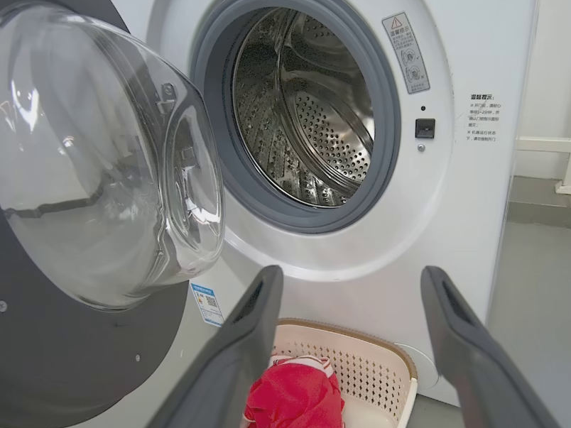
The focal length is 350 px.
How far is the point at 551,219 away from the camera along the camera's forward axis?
1.026m

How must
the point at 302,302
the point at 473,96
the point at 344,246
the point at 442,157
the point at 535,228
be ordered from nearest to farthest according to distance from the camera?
the point at 473,96
the point at 442,157
the point at 344,246
the point at 302,302
the point at 535,228

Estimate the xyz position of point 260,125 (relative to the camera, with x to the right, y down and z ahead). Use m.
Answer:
(-0.059, -0.211, 0.878)

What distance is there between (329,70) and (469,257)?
0.575m

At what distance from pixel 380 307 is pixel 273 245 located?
219mm

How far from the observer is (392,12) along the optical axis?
380 mm

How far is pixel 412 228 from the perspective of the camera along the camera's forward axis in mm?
458

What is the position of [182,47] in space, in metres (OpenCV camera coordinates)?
(-0.150, -0.245, 0.565)

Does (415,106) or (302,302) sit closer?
(415,106)

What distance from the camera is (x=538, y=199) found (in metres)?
1.065

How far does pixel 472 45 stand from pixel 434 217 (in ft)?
0.623

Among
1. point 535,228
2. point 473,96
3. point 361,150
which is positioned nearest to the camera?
point 473,96

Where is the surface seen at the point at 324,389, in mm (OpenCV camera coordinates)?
(57, 267, 505)

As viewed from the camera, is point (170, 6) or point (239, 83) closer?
point (170, 6)

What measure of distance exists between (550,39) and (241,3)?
1.085 metres

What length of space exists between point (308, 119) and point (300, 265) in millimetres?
455

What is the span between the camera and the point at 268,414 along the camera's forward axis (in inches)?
18.82

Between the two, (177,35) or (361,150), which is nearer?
(177,35)

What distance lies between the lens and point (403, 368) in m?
0.505

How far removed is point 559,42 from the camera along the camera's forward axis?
1015mm

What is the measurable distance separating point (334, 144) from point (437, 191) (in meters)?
0.510

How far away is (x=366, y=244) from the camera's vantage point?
1.694 feet

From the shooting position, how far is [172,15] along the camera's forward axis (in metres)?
0.551
